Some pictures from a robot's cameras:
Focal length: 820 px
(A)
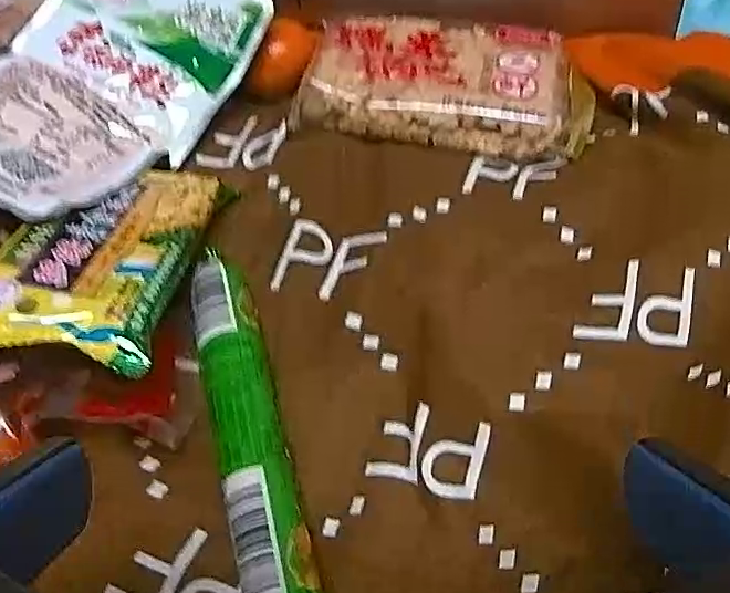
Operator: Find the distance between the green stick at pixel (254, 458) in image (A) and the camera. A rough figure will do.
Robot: Around 0.20 m
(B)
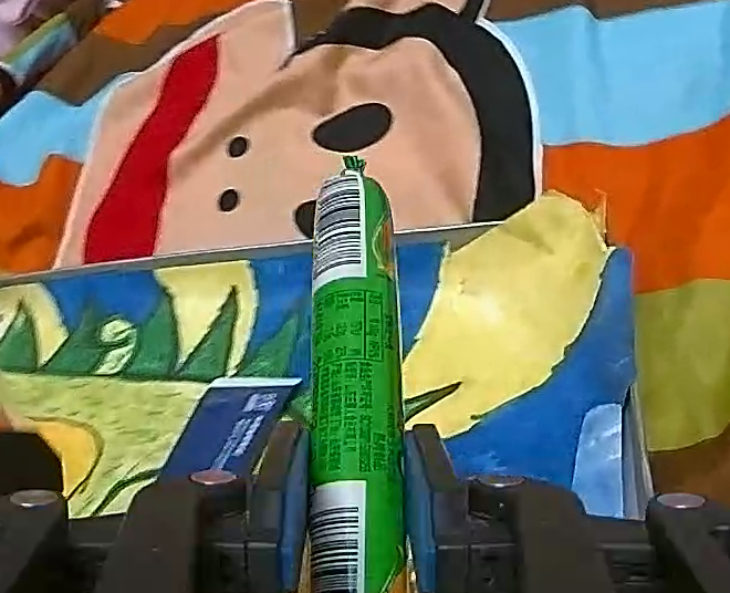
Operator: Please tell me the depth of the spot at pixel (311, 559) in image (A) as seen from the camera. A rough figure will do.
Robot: Around 0.19 m
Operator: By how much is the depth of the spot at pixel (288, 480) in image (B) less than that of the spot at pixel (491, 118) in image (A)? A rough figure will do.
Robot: 0.16 m
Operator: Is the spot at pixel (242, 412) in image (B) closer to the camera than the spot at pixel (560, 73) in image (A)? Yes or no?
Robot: No
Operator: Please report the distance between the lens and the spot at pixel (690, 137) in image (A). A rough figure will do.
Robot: Around 0.27 m
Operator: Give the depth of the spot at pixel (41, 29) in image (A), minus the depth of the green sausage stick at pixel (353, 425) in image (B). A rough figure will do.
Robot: 0.17 m
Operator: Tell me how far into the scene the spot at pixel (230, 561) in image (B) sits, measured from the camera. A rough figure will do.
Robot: Around 0.10 m
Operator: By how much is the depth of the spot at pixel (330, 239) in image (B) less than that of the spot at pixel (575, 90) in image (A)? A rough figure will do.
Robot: 0.12 m
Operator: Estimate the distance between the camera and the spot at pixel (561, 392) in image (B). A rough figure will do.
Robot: Around 0.32 m
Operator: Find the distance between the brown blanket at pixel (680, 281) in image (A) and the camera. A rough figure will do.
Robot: Around 0.23 m
